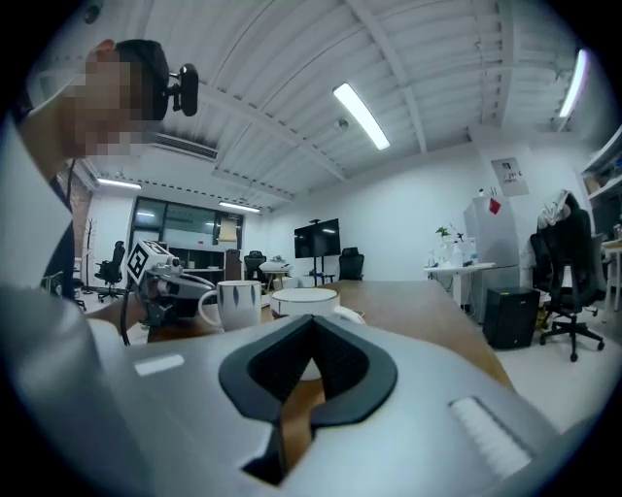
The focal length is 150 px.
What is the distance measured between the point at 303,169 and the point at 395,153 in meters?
2.026

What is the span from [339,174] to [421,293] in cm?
311.1

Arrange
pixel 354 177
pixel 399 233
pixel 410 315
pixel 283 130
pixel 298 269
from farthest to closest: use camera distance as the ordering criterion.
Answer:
pixel 298 269 > pixel 354 177 > pixel 399 233 > pixel 283 130 > pixel 410 315

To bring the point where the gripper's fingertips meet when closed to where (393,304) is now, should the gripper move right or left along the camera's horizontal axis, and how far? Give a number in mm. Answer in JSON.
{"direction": "right", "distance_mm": 247}

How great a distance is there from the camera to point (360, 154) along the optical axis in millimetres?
2659

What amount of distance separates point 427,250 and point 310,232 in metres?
2.344

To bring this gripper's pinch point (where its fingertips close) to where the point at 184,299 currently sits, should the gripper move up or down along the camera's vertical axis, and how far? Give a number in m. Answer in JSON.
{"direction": "down", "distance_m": 0.050}

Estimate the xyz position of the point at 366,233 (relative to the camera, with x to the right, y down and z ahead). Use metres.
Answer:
(1.053, -0.207, 2.813)

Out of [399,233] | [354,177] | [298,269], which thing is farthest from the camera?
[298,269]

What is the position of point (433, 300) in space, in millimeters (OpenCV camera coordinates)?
(370, 176, 360)

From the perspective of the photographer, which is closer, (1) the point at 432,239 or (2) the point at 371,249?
(1) the point at 432,239

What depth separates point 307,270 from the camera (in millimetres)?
3656

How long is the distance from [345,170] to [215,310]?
3.608 metres

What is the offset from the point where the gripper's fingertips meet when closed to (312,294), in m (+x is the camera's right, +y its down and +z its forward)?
(0.005, 0.003, 0.049)

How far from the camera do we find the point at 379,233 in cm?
264.5

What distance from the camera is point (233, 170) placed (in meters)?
3.023

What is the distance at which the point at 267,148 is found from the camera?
244.9cm

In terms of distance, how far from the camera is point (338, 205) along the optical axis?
10.917 ft

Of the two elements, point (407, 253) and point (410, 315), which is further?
point (407, 253)

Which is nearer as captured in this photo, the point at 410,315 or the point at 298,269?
the point at 410,315

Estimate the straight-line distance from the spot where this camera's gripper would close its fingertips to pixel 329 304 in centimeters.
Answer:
3.7

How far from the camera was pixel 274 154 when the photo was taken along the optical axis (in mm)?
2668

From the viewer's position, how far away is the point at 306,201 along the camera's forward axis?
406.4 centimetres

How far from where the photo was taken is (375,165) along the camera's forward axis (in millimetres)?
2797

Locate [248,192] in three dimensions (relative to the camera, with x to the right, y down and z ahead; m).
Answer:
(-1.996, -1.557, 4.086)

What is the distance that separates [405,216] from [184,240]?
5.789 m

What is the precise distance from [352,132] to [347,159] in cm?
73.9
